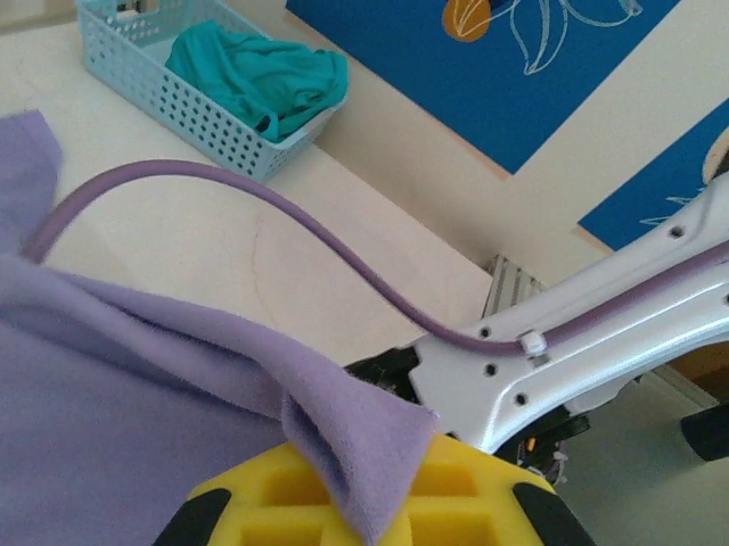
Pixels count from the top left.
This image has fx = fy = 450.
How far does the spot at pixel (50, 135) lie from the point of view of this shot? Round it. around 0.48 meters
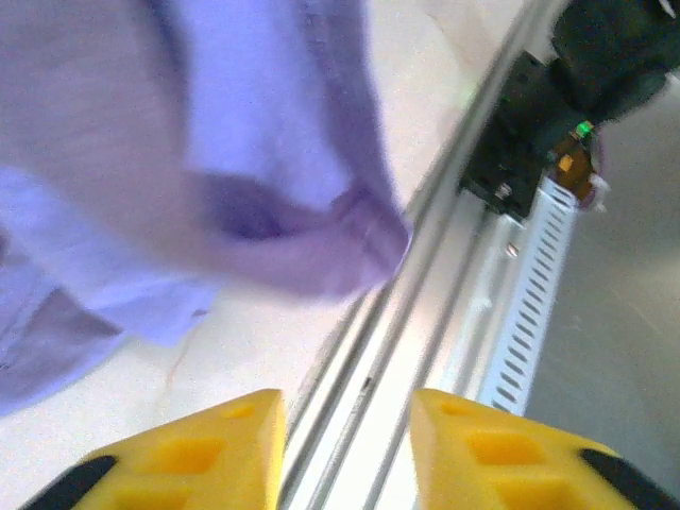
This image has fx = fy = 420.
How far does the spot at pixel (167, 413) lie from the point of view of this shot? Round it. around 0.22 meters
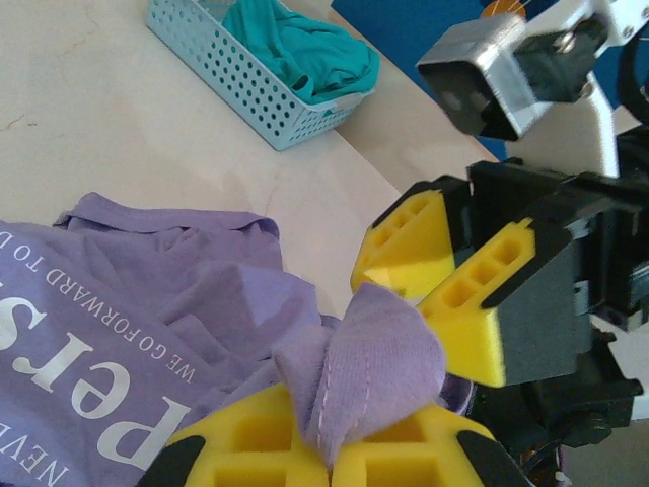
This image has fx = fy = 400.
How far does the spot at pixel (607, 371) lie from the point of view of this shot? Round it. around 0.34 meters
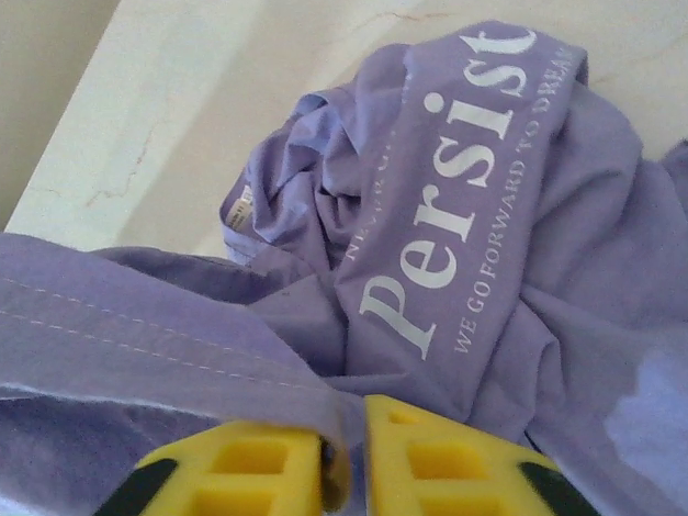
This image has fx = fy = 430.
How far does the spot at pixel (330, 256) lie from the point of view of this shot? Round it. around 0.32 meters
